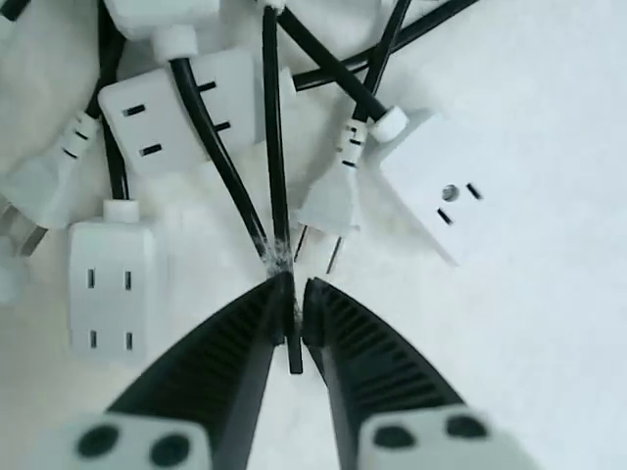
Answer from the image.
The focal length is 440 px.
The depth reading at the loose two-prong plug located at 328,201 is 15.6 centimeters.
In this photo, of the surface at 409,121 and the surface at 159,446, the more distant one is the surface at 409,121.
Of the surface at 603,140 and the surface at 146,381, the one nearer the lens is the surface at 146,381.
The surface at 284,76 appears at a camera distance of 14.5 centimeters.
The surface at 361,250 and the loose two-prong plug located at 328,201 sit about 2.7 centimeters from each other.
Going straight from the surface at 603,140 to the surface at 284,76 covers 12.0 centimeters.
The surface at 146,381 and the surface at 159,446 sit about 2.0 centimeters from each other.
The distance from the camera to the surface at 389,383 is 9.0 centimeters.
